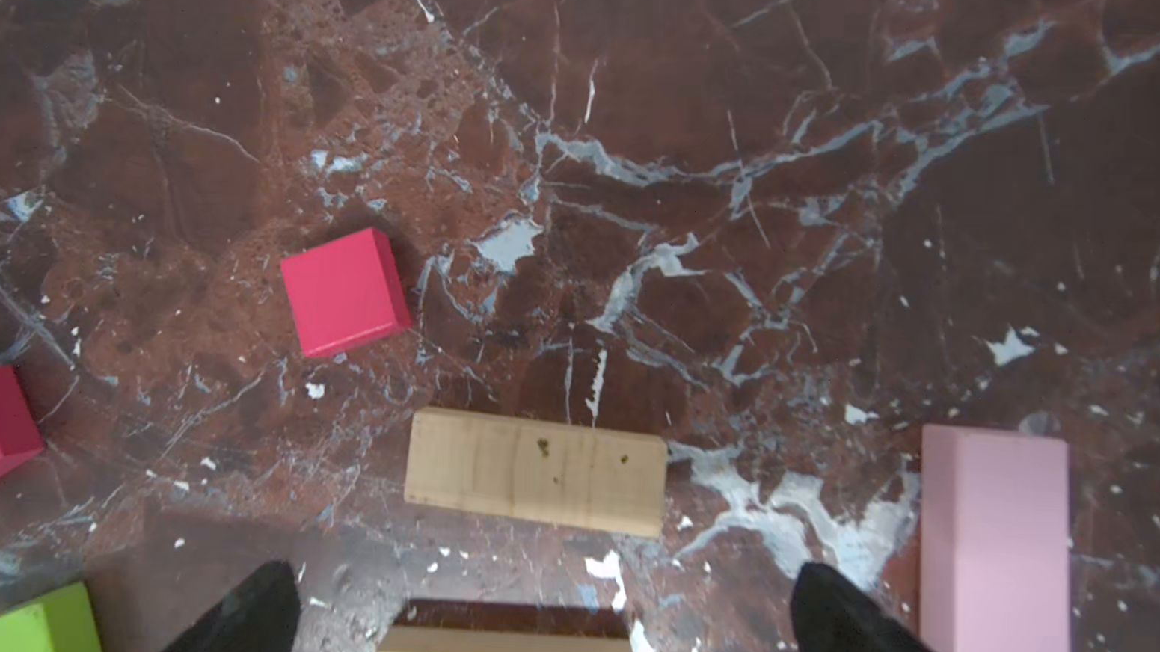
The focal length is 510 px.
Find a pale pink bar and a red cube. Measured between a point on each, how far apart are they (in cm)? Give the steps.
Pale pink bar: pixel (993, 476), depth ≈ 13.8 cm
Red cube: pixel (345, 289), depth ≈ 15.4 cm
Difference across the image ≈ 19.0 cm
Depth difference = 15.4 − 13.8 = 1.6 cm
Straight-line distance = √(difference across the image² + depth difference²) = √(19.0² + 1.6²) = 19.1 cm
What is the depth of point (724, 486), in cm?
15.7
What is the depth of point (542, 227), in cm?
16.7
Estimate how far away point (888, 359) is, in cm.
15.7
